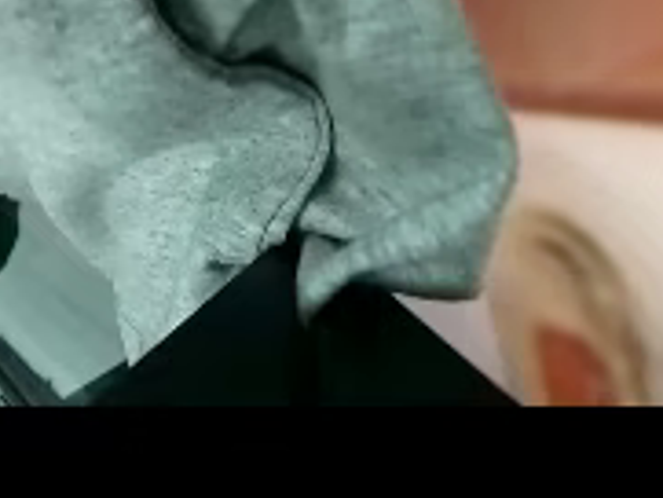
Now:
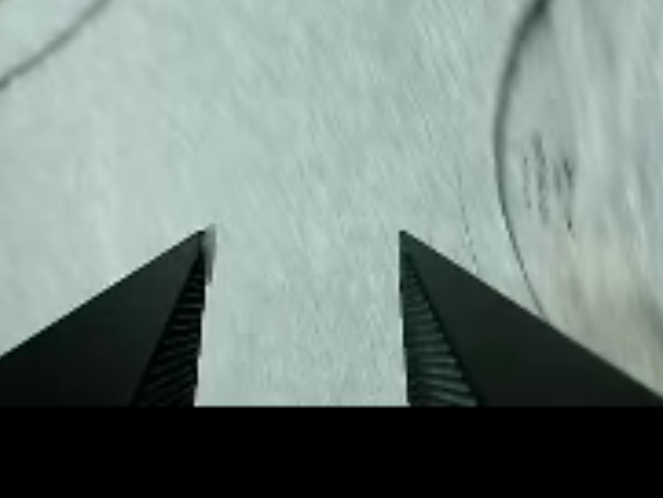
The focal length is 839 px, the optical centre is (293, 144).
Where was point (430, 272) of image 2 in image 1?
on the gripper
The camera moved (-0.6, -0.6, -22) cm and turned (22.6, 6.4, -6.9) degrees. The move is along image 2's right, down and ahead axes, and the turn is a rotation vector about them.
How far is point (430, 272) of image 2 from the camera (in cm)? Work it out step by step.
In image 1: it moves with the camera, so can't triangulate
Depth ≈ 14.4 cm
